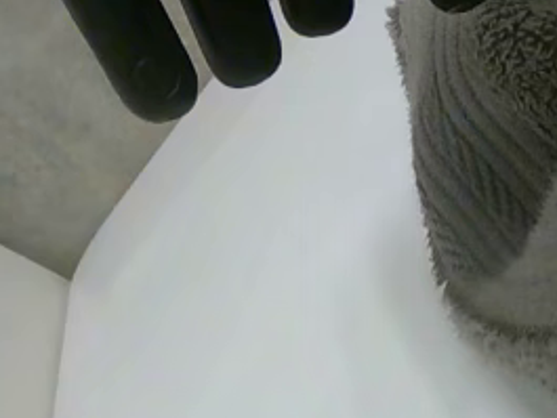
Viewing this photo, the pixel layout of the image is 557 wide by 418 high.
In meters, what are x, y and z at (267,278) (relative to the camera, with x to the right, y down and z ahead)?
(-0.003, 0.030, 0.367)

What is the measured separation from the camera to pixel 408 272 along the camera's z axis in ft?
0.88

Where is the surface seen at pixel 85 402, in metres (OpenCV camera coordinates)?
(-0.106, 0.108, 0.491)

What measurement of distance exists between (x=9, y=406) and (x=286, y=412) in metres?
0.28

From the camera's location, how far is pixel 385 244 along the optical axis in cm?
29.4

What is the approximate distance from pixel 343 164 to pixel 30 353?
0.31 metres

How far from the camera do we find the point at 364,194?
0.33 m

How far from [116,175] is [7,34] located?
0.447 feet

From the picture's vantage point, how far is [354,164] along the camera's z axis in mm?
357

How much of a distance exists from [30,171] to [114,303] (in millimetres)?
193

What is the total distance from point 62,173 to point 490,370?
21.64 inches

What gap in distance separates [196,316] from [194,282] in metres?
0.03

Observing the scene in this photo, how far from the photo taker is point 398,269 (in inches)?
10.86

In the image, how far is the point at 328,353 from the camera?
28.4 centimetres

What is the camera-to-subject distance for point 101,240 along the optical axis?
2.262ft

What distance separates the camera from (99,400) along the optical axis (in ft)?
1.55

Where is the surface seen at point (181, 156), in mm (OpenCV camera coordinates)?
(-68, -39, 623)

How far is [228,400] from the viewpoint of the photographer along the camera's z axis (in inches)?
13.13
